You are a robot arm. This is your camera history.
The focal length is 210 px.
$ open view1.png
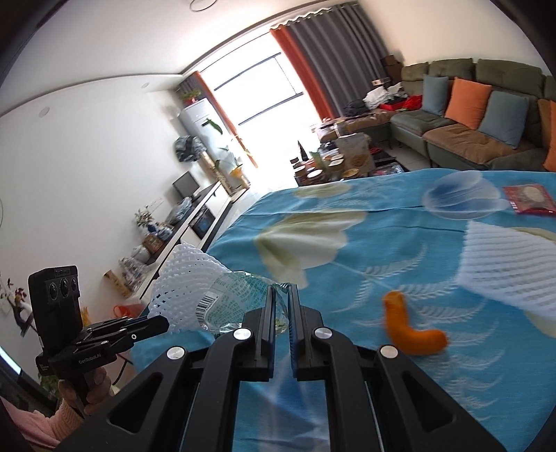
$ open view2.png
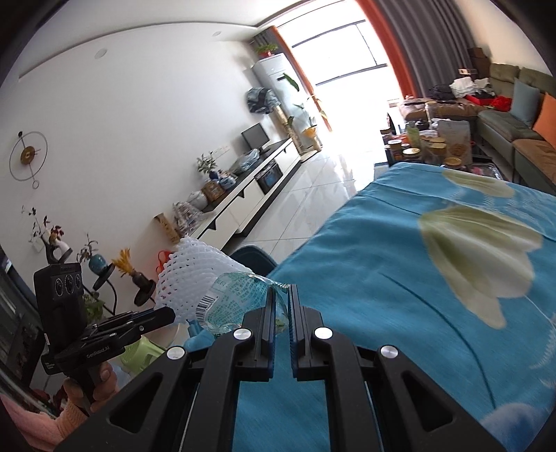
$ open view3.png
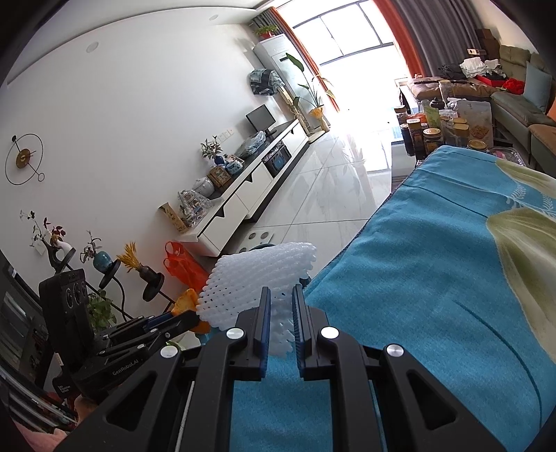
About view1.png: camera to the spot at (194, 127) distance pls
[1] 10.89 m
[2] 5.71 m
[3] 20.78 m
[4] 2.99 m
[4] 2.99 m
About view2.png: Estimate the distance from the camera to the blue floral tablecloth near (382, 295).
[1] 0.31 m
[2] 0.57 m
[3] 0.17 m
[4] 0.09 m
[3] 0.17 m
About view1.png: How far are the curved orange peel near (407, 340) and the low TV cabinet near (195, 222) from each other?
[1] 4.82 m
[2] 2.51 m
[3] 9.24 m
[2] 2.51 m
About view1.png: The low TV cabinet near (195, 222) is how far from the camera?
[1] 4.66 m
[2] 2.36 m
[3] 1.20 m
[2] 2.36 m
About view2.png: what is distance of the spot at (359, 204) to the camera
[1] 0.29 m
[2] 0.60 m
[1] 0.29 m
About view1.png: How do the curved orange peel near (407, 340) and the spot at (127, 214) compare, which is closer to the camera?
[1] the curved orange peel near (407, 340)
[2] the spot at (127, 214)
[1] the curved orange peel near (407, 340)
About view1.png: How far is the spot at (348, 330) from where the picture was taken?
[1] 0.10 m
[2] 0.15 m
[2] 0.15 m
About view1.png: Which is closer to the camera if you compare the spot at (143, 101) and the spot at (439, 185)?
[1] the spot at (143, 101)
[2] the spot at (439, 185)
[2] the spot at (439, 185)
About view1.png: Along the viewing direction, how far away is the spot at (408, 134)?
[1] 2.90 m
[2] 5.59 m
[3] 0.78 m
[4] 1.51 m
[4] 1.51 m
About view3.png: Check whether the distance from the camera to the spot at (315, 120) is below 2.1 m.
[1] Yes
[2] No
[2] No
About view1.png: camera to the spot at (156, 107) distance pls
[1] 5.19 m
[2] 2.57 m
[2] 2.57 m
